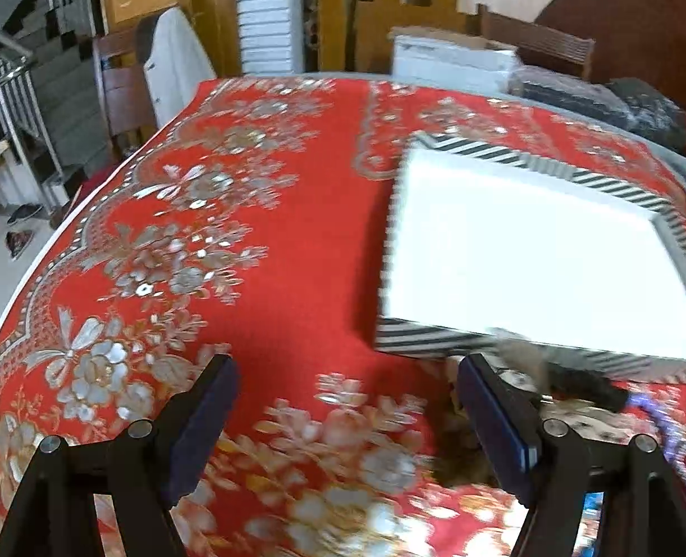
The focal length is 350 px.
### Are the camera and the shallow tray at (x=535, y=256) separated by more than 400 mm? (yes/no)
No

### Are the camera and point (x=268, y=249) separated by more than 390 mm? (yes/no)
No

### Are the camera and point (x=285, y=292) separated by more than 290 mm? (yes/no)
No

